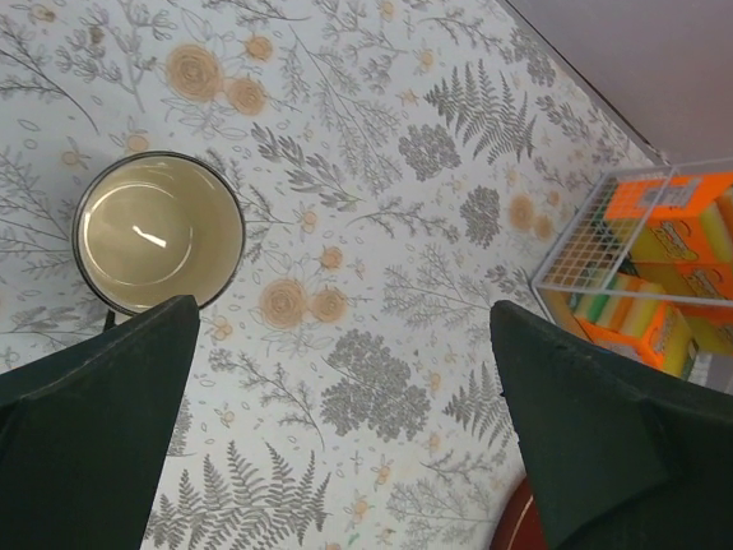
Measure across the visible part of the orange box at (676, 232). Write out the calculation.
Real size ≈ 9.0 cm
Edges: (676, 178), (676, 262)
Size in pixels = 262 - 178 = 84 px
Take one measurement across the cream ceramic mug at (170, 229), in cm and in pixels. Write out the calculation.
Real size ≈ 8.7 cm
Edges: (72, 240), (243, 222)
Size in pixels = sqrt((243 - 72)^2 + (240 - 222)^2) = 172 px
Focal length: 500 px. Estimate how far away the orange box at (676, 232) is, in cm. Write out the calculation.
Depth = focal length * real size / size in pixels = 500 * 9.0 / 84 = 53.6 cm
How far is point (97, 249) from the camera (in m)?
0.32
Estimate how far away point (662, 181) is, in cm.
54.1
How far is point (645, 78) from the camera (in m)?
0.58
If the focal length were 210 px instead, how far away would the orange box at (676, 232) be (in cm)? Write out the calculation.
Depth = focal length * real size / size in pixels = 210 * 9.0 / 84 = 22.5 cm
